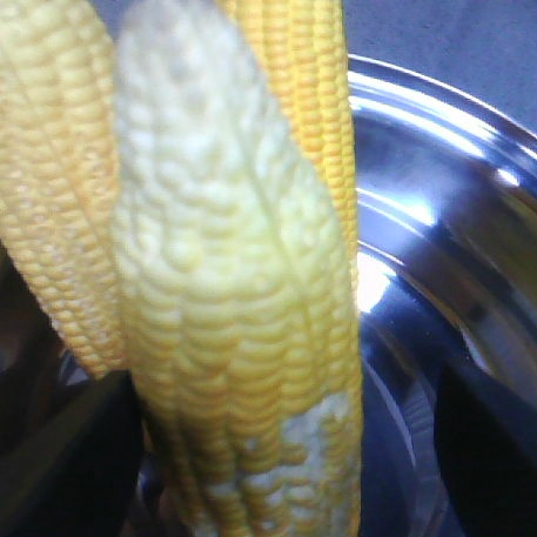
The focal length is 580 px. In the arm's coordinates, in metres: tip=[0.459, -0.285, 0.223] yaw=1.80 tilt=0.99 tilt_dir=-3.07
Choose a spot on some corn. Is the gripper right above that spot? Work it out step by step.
Corn: at (239, 314)
Where the gripper would land: (288, 404)
Offset right in the image ≈ -0.017 m
Offset up in the image ≈ 0.001 m
Image right, in the arm's axes = (cos(yaw), sin(yaw)) = (cos(1.80), sin(1.80)) = (-0.227, 0.974)
Image up, in the arm's axes = (-sin(yaw), cos(yaw)) = (-0.974, -0.227)
Move = offset right * image right + offset up * image up = -0.017 * (-0.227, 0.974) + 0.001 * (-0.974, -0.227) = (0.003, -0.017) m
New position = tip + move = (0.459, -0.285) + (0.003, -0.017) = (0.462, -0.302) m
Distance to move = sqrt(0.003^2 + (-0.017)^2) = 0.017 m
Lined up (within 0.02 m)? 0.017 < 0.02, so yes
